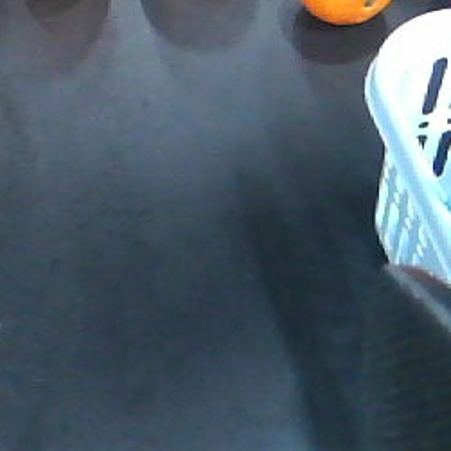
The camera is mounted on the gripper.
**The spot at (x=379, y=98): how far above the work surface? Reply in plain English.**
Relative to the work surface, the height of the spot at (x=379, y=98) is 6.0 in.

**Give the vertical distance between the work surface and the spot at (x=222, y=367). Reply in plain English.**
Measured up from the work surface, the spot at (x=222, y=367) is at 0.0 in.

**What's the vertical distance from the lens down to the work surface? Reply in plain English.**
The camera is 19.5 in above the work surface.

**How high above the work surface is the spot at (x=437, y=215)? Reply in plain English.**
Measured up from the work surface, the spot at (x=437, y=215) is at 5.9 in.

